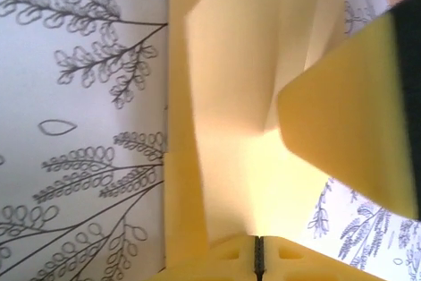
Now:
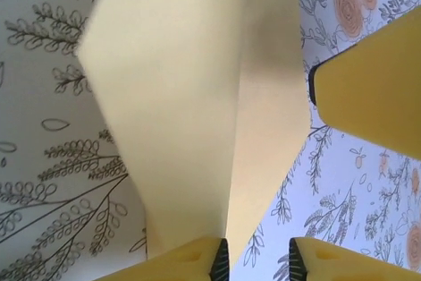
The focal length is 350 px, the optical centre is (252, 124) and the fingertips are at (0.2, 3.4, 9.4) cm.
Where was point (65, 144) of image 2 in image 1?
[70, 153]
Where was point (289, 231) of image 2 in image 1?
[325, 244]
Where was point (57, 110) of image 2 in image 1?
[60, 108]
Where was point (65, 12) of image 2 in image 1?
out of view
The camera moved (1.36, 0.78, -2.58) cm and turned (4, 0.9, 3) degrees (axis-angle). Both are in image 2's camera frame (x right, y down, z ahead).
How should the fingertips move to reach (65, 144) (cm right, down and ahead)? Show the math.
In image 1: (70, 153)
Lens distortion: small
Without the rotation = (70, 153) rotated by (-4, -0.9, -3) degrees = (64, 188)
Disparity in y = 188 - 144 = 44 px
Pixels from centre = 188 - 124 = 64 px
Depth = (focal length * move down - pixels from centre * move ahead) / disparity = (350 * 0.78 - 64 * (-2.58)) / 44 = (273 - (-165.12)) / 44 = 438.12 / 44 = 10.0 cm
Right of the camera = (x - centre x) * depth / focal length = (65 - 252) * 10.0 / 350 = -5.3 cm
Down from the camera = (y - centre y) * depth / focal length = (144 - 124) * 10.0 / 350 = 0.6 cm
From the fingertips = (right, down, depth) - fingertips = (-5.3, 0.6, 10.0) - (0.2, 3.4, 9.4) = (-5.5, -2.8, 0.6) cm
Would closing now pinch that exact spot? no
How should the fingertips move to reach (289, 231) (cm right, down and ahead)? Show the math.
In image 1: (325, 244)
Lens distortion: small
Without the rotation = (325, 244) rotated by (-4, -0.9, -3) degrees = (328, 268)
Disparity in x = 328 - 289 = 39 px
Pixels from centre = 328 - 252 = 76 px
Depth = (focal length * move right - pixels from centre * move ahead) / disparity = (350 * 1.36 - 76 * (-2.58)) / 39 = (476 - (-196.08)) / 39 = 672.08 / 39 = 17.2 cm
Right of the camera = (x - centre x) * depth / focal length = (289 - 252) * 17.2 / 350 = 1.8 cm
Down from the camera = (y - centre y) * depth / focal length = (231 - 124) * 17.2 / 350 = 5.3 cm
From the fingertips = (right, down, depth) - fingertips = (1.8, 5.3, 17.2) - (0.2, 3.4, 9.4) = (1.6, 1.9, 7.8) cm
Would closing now pinch that exact spot? no
